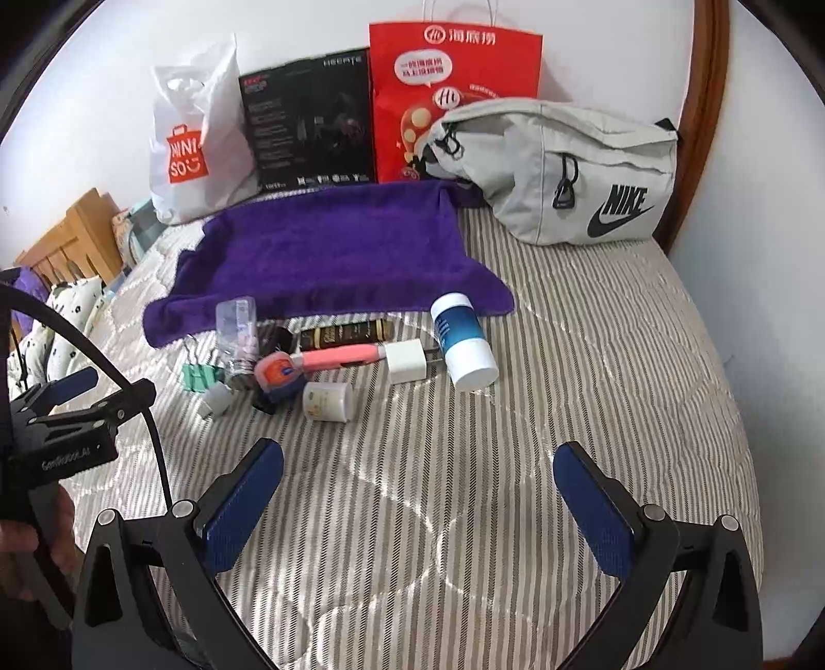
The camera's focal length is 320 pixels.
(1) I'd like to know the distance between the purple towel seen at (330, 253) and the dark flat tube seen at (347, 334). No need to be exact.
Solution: 5 inches
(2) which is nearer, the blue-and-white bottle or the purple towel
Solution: the blue-and-white bottle
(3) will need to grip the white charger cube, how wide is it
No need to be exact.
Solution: 1 inch
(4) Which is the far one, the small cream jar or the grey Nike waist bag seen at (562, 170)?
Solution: the grey Nike waist bag
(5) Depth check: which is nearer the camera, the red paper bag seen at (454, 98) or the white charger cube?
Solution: the white charger cube
